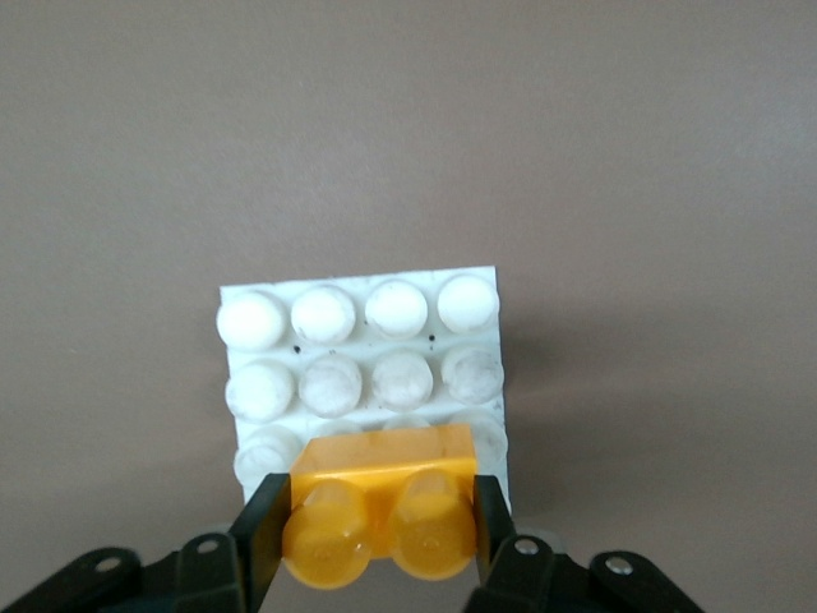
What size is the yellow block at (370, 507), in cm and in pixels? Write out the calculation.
Physical span ≈ 5.2 cm
Edge pixels: (292, 514), (471, 499)
Span in the image = √((471 - 292)² + (514 - 499)²) = 180 px
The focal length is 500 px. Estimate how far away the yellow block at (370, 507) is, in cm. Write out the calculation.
Depth = focal length · physical span / span in the image = 500 · 5.2 / 180 = 14.4 cm
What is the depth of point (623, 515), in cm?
25.3
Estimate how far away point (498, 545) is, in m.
0.119
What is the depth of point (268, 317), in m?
0.214
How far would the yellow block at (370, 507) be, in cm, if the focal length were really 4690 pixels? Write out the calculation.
Depth = focal length · physical span / span in the image = 4690 · 5.2 / 180 = 135.5 cm
